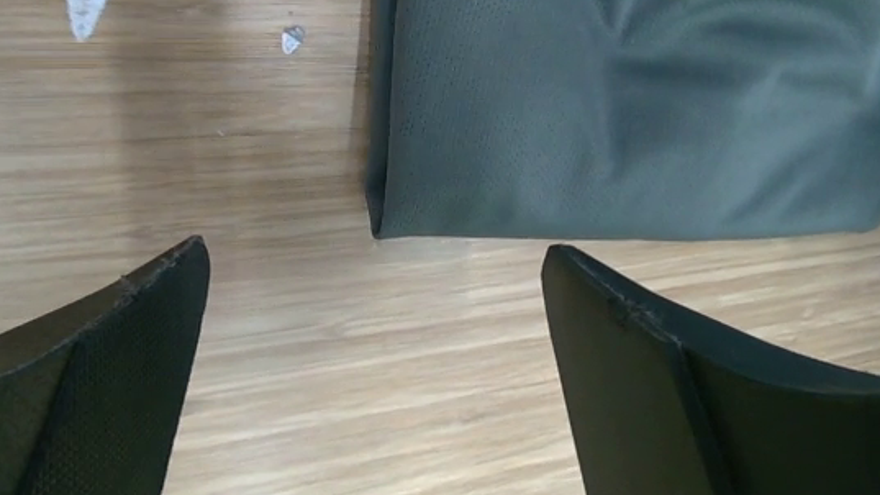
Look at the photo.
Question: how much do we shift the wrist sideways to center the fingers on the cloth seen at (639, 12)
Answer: 7.2 cm to the right

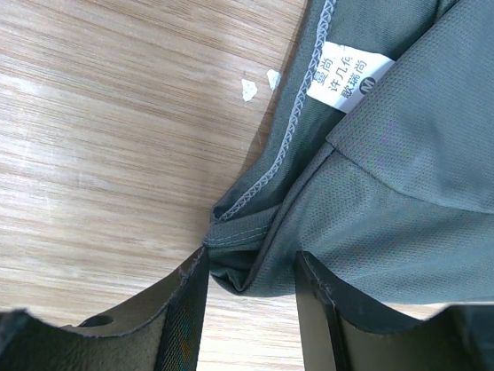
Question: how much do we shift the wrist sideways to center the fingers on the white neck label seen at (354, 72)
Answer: 3.9 cm to the right

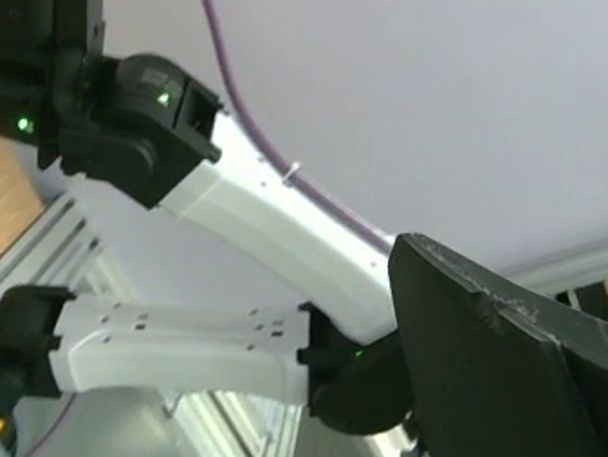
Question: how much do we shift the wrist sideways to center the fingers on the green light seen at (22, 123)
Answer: 9.8 cm to the left

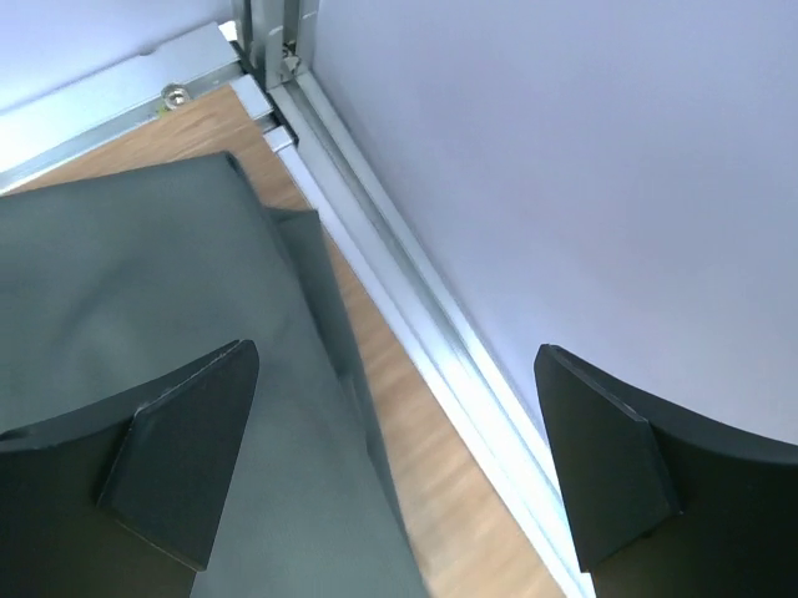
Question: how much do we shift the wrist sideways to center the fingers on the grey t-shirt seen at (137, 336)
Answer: 10.1 cm to the left

